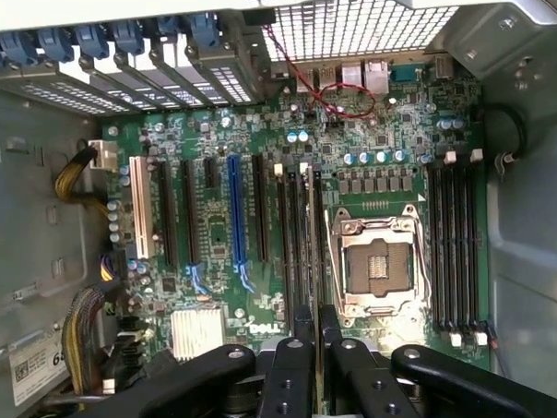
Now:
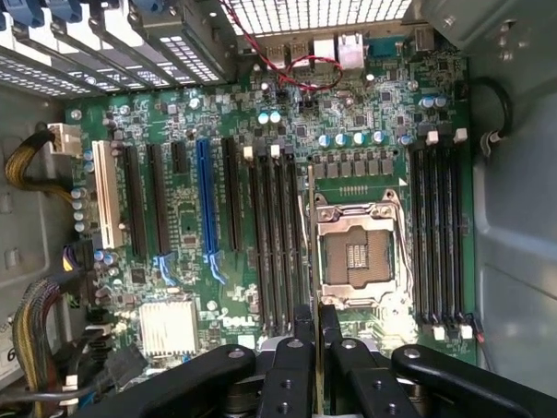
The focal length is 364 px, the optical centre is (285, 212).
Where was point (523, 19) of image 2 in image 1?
[538, 57]
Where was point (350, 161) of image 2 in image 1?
[373, 178]
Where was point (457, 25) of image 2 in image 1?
[478, 58]
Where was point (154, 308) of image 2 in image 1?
[185, 315]
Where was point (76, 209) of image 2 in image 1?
[111, 221]
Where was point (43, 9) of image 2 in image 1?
[109, 43]
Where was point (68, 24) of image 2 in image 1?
[130, 56]
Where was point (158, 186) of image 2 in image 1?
[190, 200]
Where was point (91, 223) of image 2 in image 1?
[125, 234]
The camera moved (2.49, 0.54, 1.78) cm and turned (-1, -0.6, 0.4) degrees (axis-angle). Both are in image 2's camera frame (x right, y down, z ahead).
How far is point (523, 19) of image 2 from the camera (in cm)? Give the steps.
Same point in image 1: (538, 57)
Lens distortion: small
Without the rotation = (538, 57) rotated by (1, 0.6, -0.4) degrees = (545, 46)
Disparity in y = 46 − 19 = 27 px
Pixels from centre = 46 − 212 = -166 px
Depth = (focal length × move down − pixels from centre × move ahead) ÷ disparity = (364 × 0.54 − (-166) × 1.78) ÷ 27 = (196.56 − (-295.48)) ÷ 27 = 492.04 ÷ 27 = 18.2 cm
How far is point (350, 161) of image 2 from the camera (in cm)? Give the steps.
Same point in image 1: (373, 178)
Lens distortion: small
Without the rotation = (373, 178) rotated by (1, 0.6, -0.4) degrees = (377, 171)
Disparity in x = 377 − 350 = 27 px
Pixels from centre = 377 − 285 = 92 px
Depth = (focal length × move right − pixels from centre × move ahead) ÷ disparity = (364 × 2.49 − 92 × 1.78) ÷ 27 = (906.36 − 163.76) ÷ 27 = 742.6 ÷ 27 = 27.5 cm
